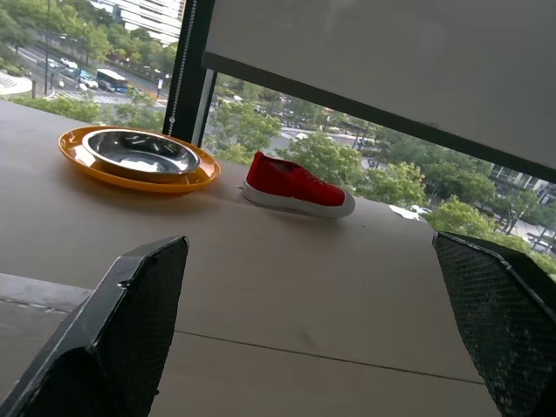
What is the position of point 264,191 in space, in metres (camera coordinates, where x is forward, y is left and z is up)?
(0.478, 0.019, 0.023)

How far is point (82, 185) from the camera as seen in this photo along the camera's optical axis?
1.229 ft

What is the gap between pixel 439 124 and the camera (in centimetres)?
75.0

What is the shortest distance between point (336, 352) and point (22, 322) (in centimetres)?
20.8

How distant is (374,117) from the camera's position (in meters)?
0.754

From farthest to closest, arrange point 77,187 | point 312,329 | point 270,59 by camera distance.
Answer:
point 270,59 > point 77,187 > point 312,329

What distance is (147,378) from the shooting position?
0.237ft

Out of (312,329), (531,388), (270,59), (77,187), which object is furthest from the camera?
(270,59)

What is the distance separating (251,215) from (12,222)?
0.245 m

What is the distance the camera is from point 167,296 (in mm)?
84

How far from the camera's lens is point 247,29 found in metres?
0.656

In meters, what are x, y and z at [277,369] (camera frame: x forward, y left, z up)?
(0.229, 0.001, -0.107)

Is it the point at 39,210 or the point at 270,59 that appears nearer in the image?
the point at 39,210

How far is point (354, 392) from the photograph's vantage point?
230 mm

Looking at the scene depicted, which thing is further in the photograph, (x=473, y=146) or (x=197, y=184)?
(x=473, y=146)

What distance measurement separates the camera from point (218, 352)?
22.7cm

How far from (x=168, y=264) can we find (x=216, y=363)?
15.7 centimetres

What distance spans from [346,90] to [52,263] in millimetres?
629

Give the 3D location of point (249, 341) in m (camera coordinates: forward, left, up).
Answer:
(0.244, 0.020, -0.094)

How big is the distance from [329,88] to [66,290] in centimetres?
62.7

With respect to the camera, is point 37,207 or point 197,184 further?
point 197,184

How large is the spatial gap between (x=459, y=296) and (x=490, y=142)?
811 mm

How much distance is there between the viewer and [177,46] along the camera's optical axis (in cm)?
69.0
